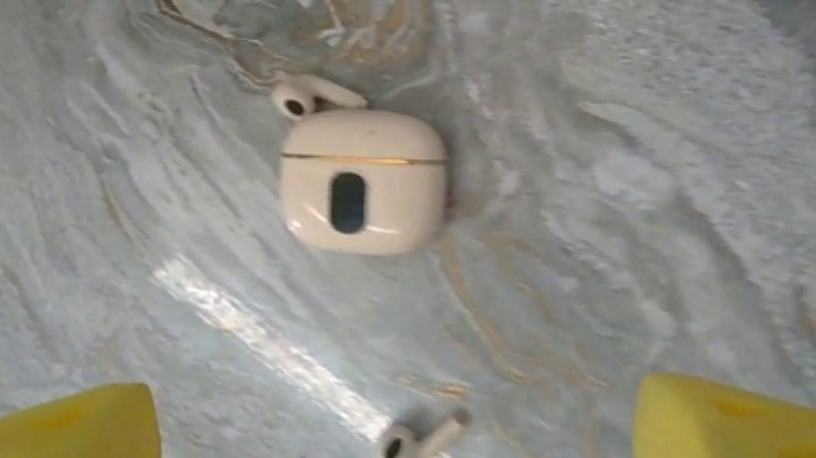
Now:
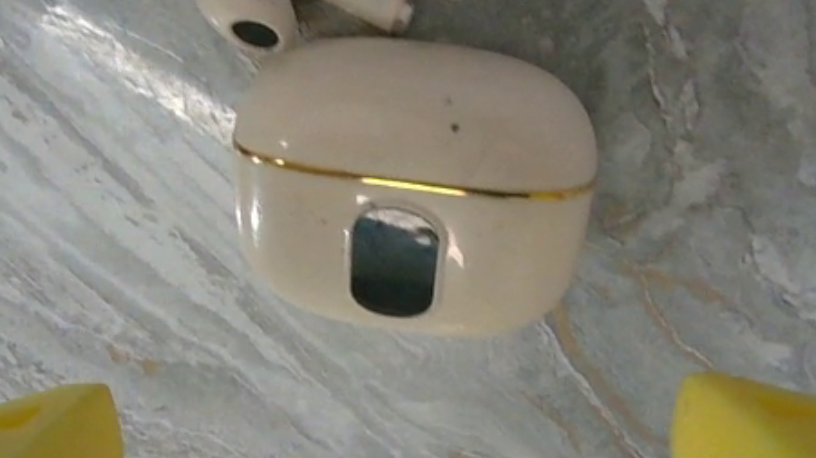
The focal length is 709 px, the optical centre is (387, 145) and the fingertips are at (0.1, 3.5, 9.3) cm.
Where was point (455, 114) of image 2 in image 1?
[373, 129]
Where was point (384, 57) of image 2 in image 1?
[350, 114]
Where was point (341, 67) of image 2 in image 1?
[330, 119]
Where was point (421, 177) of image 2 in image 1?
[357, 154]
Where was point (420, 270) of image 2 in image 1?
[359, 203]
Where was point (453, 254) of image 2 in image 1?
[372, 192]
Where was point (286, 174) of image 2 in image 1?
[300, 161]
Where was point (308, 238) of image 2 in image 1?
[309, 192]
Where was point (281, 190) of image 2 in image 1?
[297, 169]
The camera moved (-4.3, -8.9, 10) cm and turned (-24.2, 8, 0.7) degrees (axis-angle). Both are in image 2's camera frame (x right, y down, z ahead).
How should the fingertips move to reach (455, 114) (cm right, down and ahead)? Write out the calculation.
In image 1: (373, 129)
Lens distortion: small
With the camera's turn undone = (373, 129) rotated by (24.2, -8, -0.7) degrees = (262, -195)
Parallax in y = -195 - 114 = -309 px
Pixels from centre = -195 - 145 = -340 px
Depth = (focal length * move down - pixels from centre * move ahead) / parallax = (709 * (-8.9) - (-340) * 10) / (-309) = (-6310.1 - (-3400)) / (-309) = -2910.1 / (-309) = 9.4 cm
Right of the camera = (x - centre x) * depth / focal length = (455 - 387) * 9.4 / 709 = 0.9 cm
Down from the camera = (y - centre y) * depth / focal length = (114 - 145) * 9.4 / 709 = -0.4 cm
Offset = (right, down, depth) - fingertips = (0.9, -0.4, 9.4) - (0.1, 3.5, 9.3) = (0.8, -3.9, 0.1) cm
Would closing now pinch that exact spot? no
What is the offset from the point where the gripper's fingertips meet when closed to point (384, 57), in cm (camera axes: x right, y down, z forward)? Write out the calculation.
In image 1: (350, 114)
Lens distortion: small
With the camera's turn undone = (350, 114) rotated by (24.2, -8, -0.7) degrees = (235, -215)
Parallax in y = -215 - 57 = -272 px
Pixels from centre = -215 - 145 = -360 px
Depth = (focal length * move down - pixels from centre * move ahead) / parallax = (709 * (-8.9) - (-360) * 10) / (-272) = (-6310.1 - (-3600)) / (-272) = -2710.1 / (-272) = 10.0 cm
Right of the camera = (x - centre x) * depth / focal length = (384 - 387) * 10.0 / 709 = 0.0 cm
Down from the camera = (y - centre y) * depth / focal length = (57 - 145) * 10.0 / 709 = -1.2 cm
Offset = (right, down, depth) - fingertips = (0.0, -1.2, 10.0) - (0.1, 3.5, 9.3) = (-0.1, -4.7, 0.7) cm
Would closing now pinch that exact spot? no
